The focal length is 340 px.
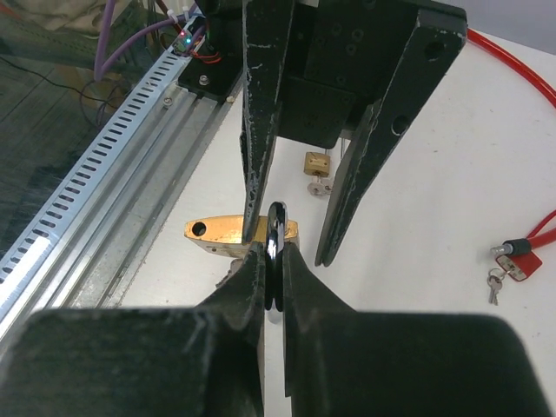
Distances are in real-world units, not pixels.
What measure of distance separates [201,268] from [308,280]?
262 mm

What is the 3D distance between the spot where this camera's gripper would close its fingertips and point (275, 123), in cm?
6.1

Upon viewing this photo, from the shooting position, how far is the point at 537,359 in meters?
0.33

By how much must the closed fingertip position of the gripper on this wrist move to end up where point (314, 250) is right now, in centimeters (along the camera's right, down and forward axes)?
(4.0, 2.5, 21.6)

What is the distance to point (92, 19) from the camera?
727 millimetres

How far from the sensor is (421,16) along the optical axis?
13.0 cm

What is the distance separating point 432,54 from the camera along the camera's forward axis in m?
0.14

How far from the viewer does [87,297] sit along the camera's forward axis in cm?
32.4

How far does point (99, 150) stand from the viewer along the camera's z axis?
39.6cm

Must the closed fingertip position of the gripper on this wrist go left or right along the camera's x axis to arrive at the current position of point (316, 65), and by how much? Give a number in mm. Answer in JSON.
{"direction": "right", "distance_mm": 20}

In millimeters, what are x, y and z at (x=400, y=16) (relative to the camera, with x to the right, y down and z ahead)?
(49, -79, 136)

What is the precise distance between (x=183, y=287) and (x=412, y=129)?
353 mm

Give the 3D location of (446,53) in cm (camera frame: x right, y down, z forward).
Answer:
(6.6, -6.3, 13.3)

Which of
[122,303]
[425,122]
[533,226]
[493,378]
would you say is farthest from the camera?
[425,122]

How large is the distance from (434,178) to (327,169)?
0.466ft

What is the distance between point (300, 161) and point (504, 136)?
29.8cm

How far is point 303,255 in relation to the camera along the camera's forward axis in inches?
14.25

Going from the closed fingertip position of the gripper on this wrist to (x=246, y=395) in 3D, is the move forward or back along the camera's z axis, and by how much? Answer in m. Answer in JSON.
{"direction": "back", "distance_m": 0.089}

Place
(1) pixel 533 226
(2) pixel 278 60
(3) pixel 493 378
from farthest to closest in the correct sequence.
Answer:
1. (1) pixel 533 226
2. (2) pixel 278 60
3. (3) pixel 493 378

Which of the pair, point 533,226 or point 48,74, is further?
point 48,74

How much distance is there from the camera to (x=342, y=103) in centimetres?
18.1

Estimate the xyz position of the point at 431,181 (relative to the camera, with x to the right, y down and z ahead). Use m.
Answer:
(0.190, -0.037, 0.422)

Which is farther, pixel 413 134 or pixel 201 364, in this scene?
pixel 413 134

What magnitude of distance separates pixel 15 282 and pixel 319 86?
13.35 inches

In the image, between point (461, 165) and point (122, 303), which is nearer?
point (122, 303)

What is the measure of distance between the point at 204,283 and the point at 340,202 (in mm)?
214

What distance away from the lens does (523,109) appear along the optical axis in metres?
0.50
